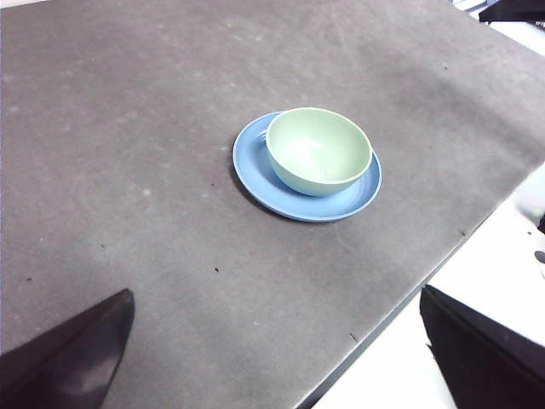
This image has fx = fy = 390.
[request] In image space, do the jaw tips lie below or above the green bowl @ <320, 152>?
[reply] In the camera image, the jaw tips are below the green bowl @ <320, 152>.
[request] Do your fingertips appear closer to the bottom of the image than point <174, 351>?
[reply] No.
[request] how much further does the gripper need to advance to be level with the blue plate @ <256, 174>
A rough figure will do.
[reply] 38 centimetres forward.
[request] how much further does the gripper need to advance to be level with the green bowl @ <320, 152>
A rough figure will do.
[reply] 43 centimetres forward.
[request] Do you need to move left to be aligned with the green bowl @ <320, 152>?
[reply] no
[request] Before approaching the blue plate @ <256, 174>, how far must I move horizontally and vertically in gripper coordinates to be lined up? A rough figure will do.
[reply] Shift 3 centimetres to the left and 7 centimetres down.
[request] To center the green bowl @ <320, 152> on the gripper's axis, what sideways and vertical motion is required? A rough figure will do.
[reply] The alignment correction needed for the green bowl @ <320, 152> in the gripper frame is 6 centimetres to the right and 5 centimetres down.
